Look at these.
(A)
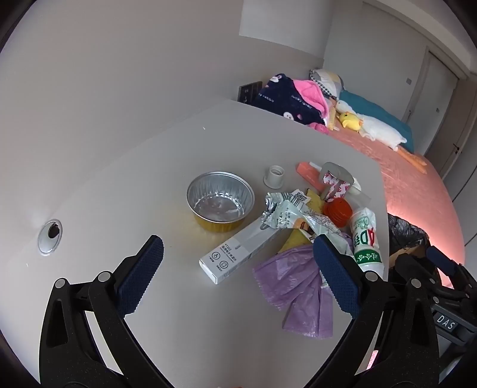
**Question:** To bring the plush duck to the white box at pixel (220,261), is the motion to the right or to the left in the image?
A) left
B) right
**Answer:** A)

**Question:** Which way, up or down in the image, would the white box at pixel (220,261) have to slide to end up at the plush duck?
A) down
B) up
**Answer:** B)

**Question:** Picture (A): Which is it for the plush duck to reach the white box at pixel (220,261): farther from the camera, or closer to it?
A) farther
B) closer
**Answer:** B)

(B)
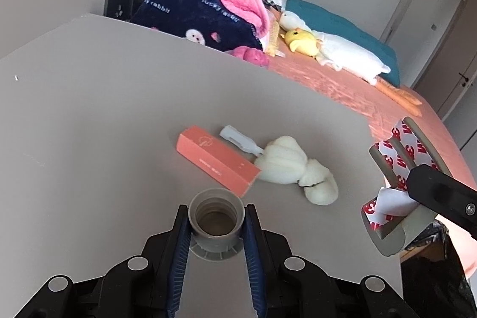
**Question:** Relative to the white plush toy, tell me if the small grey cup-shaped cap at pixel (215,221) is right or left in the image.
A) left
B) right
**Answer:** A)

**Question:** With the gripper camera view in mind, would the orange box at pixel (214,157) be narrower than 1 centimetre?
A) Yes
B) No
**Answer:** B)

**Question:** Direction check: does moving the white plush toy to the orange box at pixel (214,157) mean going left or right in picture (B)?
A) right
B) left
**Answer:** B)

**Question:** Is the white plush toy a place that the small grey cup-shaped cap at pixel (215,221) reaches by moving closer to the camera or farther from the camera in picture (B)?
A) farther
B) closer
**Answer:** A)

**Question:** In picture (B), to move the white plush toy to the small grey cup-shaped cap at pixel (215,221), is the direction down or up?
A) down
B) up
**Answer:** A)

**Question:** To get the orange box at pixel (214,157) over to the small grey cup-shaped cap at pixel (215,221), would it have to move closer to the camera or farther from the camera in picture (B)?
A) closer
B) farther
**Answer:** A)

